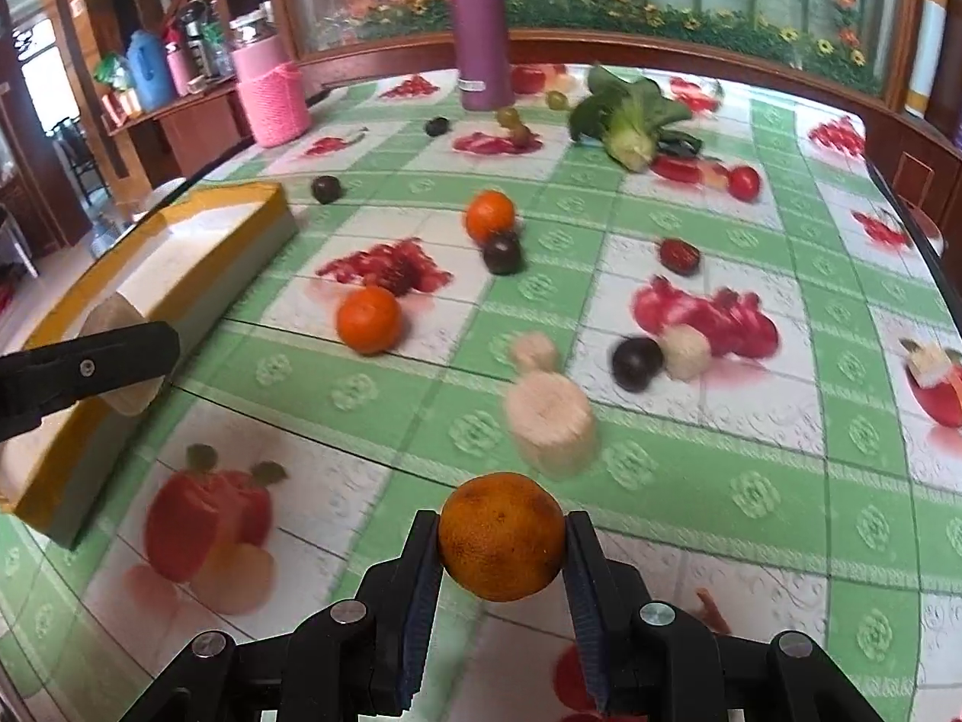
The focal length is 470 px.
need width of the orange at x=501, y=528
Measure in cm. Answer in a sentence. From the image, the width of the orange at x=501, y=528 is estimated at 2.9 centimeters.
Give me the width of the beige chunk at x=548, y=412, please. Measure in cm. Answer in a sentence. From the image, the width of the beige chunk at x=548, y=412 is estimated at 3.1 centimeters.
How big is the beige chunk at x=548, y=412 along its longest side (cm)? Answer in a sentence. In real life, the beige chunk at x=548, y=412 is about 4.3 centimeters long.
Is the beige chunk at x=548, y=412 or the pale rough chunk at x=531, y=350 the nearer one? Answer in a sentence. In the comparison between the beige chunk at x=548, y=412 and the pale rough chunk at x=531, y=350, the closer to the camera is the beige chunk.
